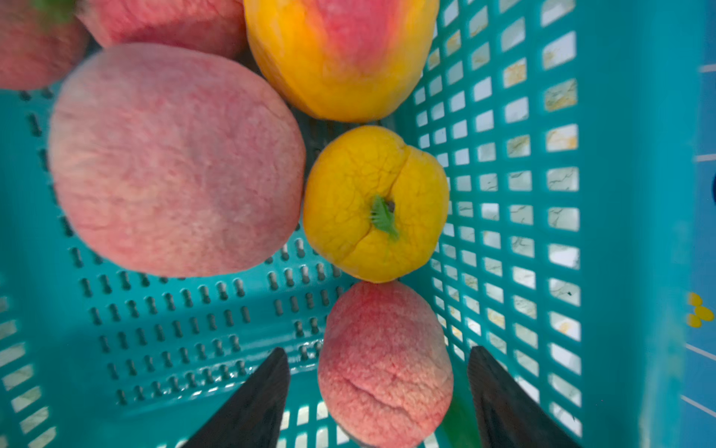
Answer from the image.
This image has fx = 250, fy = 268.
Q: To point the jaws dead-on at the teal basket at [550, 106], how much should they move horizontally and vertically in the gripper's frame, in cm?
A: 5.3 to the right and 8.2 up
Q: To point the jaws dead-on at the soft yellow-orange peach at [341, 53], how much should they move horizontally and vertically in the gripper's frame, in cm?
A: 1.0 to the left and 9.6 up
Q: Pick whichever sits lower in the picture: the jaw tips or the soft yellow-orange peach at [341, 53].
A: the jaw tips
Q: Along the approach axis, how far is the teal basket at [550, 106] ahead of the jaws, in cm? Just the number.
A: 2.0
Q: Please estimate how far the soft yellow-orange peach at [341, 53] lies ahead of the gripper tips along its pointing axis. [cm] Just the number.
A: 2.9
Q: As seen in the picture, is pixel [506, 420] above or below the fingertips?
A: below
